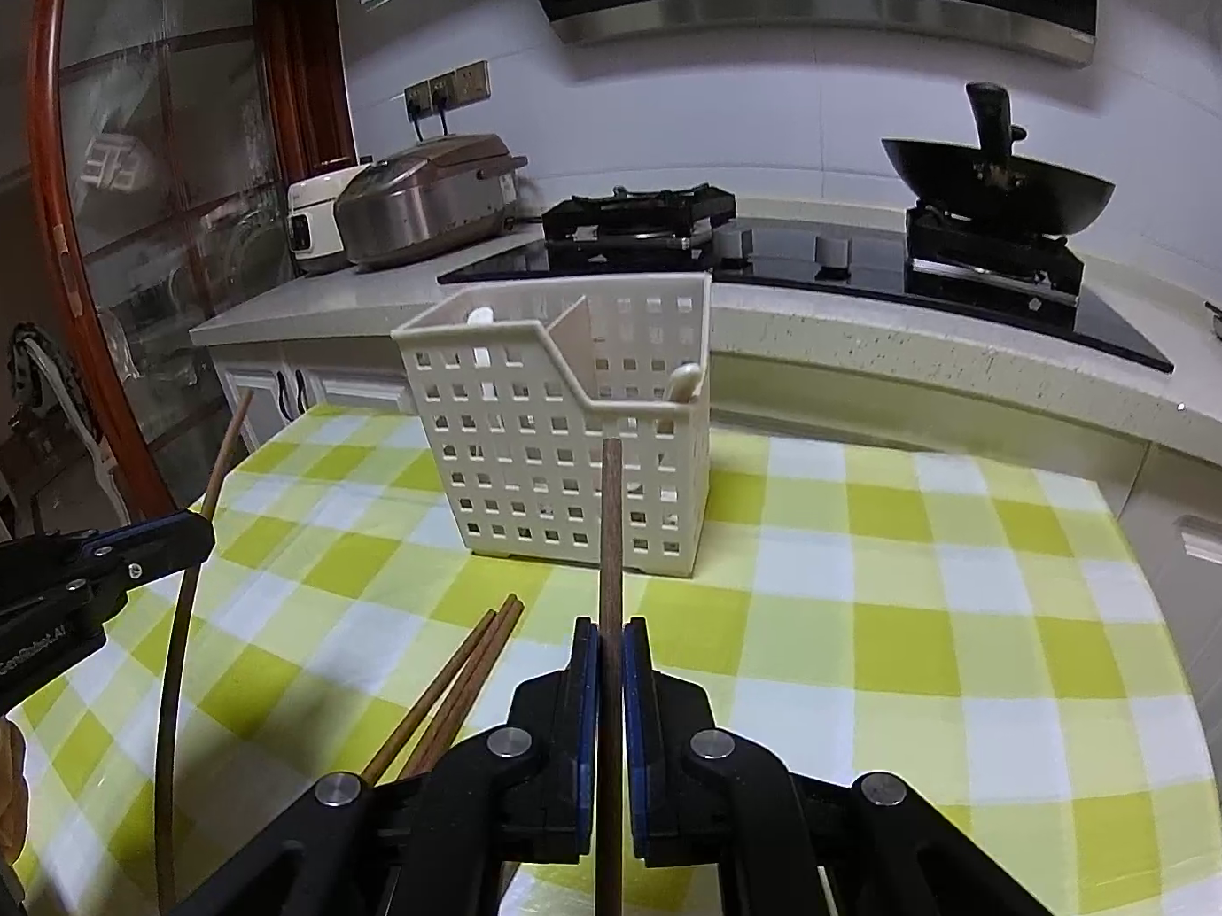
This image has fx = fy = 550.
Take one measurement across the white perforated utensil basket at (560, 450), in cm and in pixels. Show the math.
Actual span ~ 16.4 cm
Edge pixels: (549, 560), (552, 278)
Span in pixels = sqrt((552 - 549)**2 + (560 - 278)**2) = 282 px
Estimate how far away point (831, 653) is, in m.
0.245
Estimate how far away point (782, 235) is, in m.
0.632
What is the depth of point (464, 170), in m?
0.783
